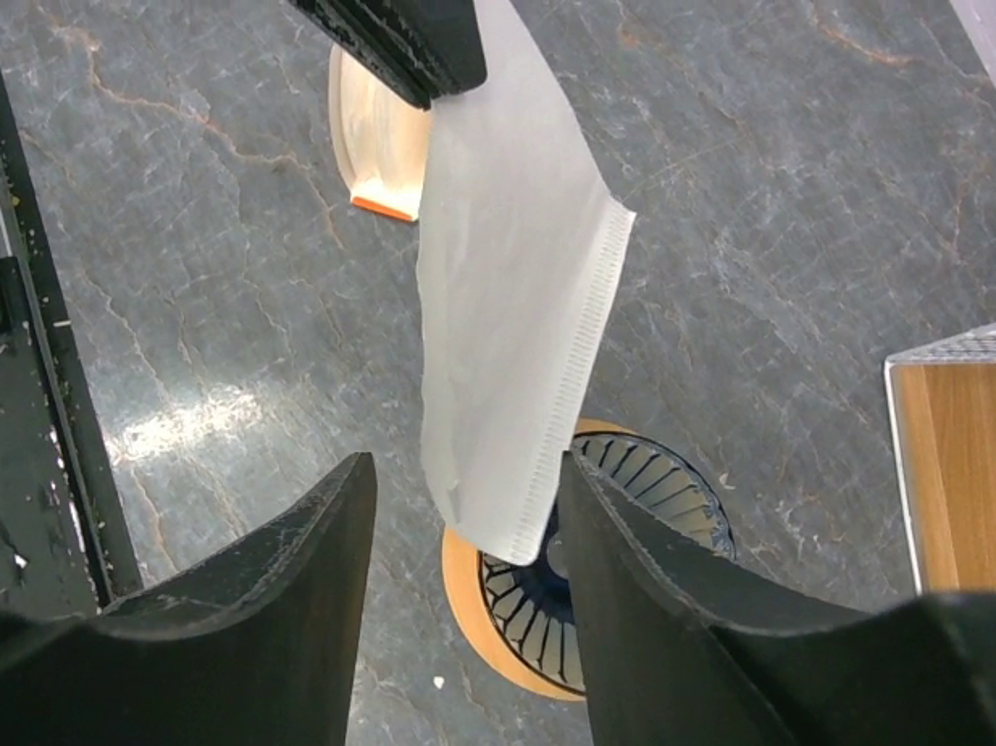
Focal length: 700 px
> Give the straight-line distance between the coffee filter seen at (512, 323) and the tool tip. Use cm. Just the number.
3.6
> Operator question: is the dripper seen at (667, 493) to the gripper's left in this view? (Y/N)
N
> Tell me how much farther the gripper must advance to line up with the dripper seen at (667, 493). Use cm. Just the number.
6.0
